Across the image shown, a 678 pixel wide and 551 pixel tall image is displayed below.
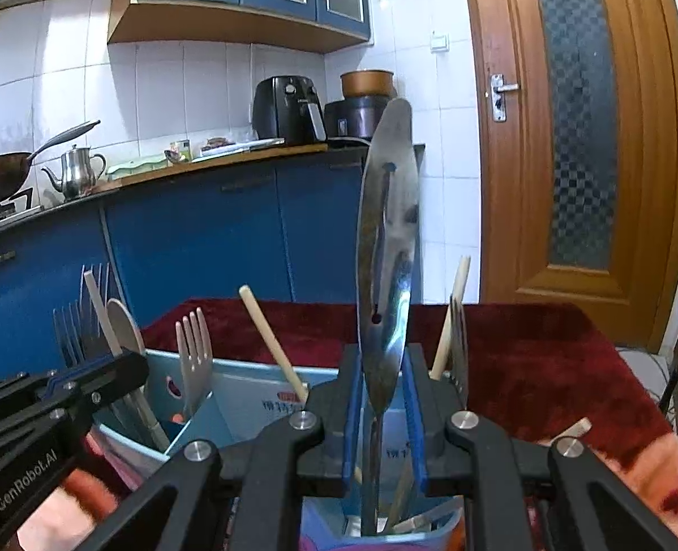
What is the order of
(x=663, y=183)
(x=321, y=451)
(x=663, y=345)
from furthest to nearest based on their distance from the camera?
(x=663, y=345) > (x=663, y=183) > (x=321, y=451)

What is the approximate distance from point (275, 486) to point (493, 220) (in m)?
1.330

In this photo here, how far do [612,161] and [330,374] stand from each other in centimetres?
128.1

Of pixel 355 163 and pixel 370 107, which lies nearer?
pixel 355 163

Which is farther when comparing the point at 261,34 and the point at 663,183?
the point at 261,34

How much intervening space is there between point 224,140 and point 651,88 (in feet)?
4.820

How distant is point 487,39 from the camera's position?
0.968 meters

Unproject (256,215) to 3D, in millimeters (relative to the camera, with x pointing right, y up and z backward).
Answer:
(-214, 150, -863)

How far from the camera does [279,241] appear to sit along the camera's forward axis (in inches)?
37.10

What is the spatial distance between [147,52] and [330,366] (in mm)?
1273

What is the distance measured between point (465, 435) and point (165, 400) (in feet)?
0.607

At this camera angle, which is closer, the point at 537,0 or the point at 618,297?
the point at 537,0

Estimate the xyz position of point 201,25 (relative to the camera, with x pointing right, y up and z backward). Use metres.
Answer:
(-0.512, 0.859, -0.916)

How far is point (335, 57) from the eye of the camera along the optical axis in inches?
59.44

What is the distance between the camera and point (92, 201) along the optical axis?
0.546 m

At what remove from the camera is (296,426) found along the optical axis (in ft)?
0.251

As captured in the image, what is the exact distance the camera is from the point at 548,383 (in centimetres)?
24.8

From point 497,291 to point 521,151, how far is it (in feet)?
1.888

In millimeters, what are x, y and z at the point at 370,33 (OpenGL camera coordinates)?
(117, 1130, -1331)

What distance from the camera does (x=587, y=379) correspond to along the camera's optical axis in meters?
0.236

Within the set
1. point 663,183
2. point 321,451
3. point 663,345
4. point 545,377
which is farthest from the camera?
point 663,345

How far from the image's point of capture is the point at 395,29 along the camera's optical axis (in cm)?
126.1

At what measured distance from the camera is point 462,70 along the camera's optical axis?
45.73 inches
